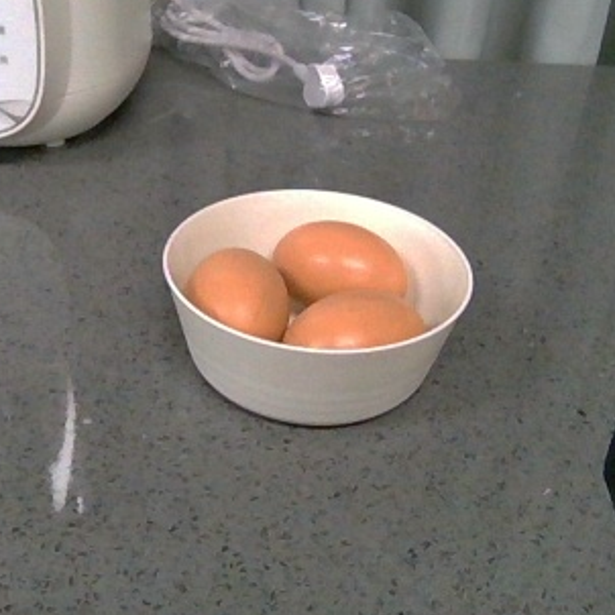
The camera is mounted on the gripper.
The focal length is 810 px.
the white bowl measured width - 10.5 cm
